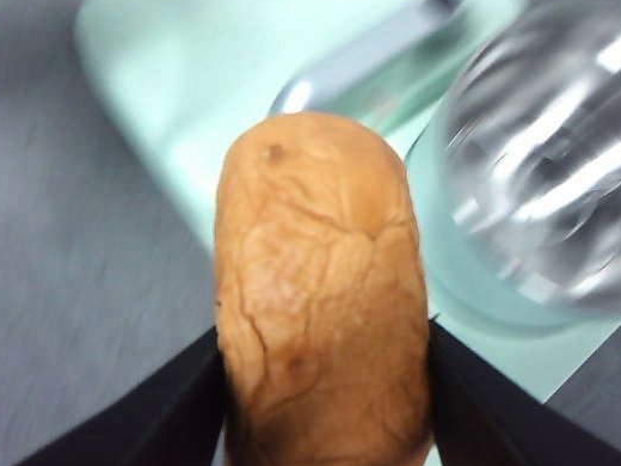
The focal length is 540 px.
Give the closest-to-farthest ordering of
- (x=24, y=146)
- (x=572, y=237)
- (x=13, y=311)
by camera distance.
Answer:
(x=572, y=237) < (x=13, y=311) < (x=24, y=146)

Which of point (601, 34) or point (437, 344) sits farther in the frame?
point (601, 34)

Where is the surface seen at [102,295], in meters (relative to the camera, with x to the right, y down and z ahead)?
(-0.138, 0.041, 0.364)

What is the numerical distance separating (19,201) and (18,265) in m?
0.046

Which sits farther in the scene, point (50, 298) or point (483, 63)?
point (50, 298)

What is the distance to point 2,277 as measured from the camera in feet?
1.183

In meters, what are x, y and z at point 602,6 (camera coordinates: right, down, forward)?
(0.265, -0.205, 0.476)

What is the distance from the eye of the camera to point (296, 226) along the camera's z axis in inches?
3.85

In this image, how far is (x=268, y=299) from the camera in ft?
0.311

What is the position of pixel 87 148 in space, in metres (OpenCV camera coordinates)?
(-0.160, -0.061, 0.392)

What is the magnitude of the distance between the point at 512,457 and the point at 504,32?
24.5 cm

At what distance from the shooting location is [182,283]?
0.371 m

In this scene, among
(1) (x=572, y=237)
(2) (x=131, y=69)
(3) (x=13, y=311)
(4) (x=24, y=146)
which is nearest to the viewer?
(1) (x=572, y=237)

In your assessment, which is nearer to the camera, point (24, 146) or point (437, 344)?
point (437, 344)

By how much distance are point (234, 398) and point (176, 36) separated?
27.5 cm

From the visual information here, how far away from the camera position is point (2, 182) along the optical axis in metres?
0.379

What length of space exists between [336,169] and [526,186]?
198 millimetres

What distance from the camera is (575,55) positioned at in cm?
28.6

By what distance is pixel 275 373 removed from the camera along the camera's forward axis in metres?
0.094

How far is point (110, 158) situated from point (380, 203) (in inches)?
13.02

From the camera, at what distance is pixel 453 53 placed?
33.8 cm

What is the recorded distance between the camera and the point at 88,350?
353mm

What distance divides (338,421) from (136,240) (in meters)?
0.309
